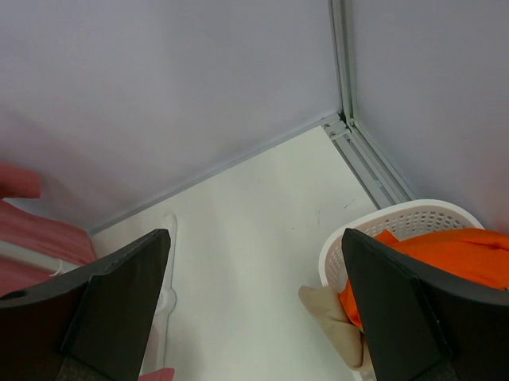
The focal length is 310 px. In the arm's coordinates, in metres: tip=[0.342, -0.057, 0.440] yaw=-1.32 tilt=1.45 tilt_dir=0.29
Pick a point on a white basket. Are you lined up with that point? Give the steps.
White basket: pixel (412, 218)
Where the gripper would land if lowered vertically: (333, 336)
Error right in the image ≈ 0.146 m
Error up in the image ≈ 0.170 m
Image right, in the arm's axes = (cos(yaw), sin(yaw)) = (cos(-1.32), sin(-1.32)) = (0.248, -0.969)
Image up, in the arm's axes = (-sin(yaw), cos(yaw)) = (0.969, 0.248)
Move = error right * image right + error up * image up = 0.146 * (0.248, -0.969) + 0.170 * (0.969, 0.248) = (0.201, -0.099) m
New position = tip + move = (0.342, -0.057) + (0.201, -0.099) = (0.543, -0.156) m
Distance to move = sqrt(0.201^2 + (-0.099)^2) = 0.224 m
Lined up (within 0.02 m)? 0.224 >= 0.02, so no
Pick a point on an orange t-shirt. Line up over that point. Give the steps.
Orange t-shirt: pixel (474, 254)
Where the gripper would land if lowered vertically: (333, 336)
Error right in the image ≈ 0.183 m
Error up in the image ≈ 0.072 m
Image right, in the arm's axes = (cos(yaw), sin(yaw)) = (cos(-1.32), sin(-1.32)) = (0.248, -0.969)
Image up, in the arm's axes = (-sin(yaw), cos(yaw)) = (0.969, 0.248)
Move = error right * image right + error up * image up = 0.183 * (0.248, -0.969) + 0.072 * (0.969, 0.248) = (0.115, -0.159) m
New position = tip + move = (0.342, -0.057) + (0.115, -0.159) = (0.457, -0.216) m
Distance to move = sqrt(0.115^2 + (-0.159)^2) = 0.196 m
Lined up to begin with (within 0.02 m)? 0.196 >= 0.02, so no
